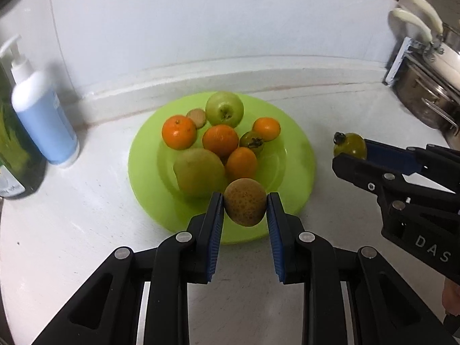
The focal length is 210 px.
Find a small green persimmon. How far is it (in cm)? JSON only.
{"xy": [251, 143], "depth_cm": 23.9}
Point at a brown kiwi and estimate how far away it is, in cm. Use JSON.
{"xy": [197, 117], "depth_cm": 26.1}
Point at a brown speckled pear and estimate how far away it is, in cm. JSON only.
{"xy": [245, 202], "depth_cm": 11.1}
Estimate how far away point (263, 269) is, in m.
0.173
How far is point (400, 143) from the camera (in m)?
0.330
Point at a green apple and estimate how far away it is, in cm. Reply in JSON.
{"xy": [224, 113], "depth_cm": 25.6}
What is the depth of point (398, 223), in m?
0.069
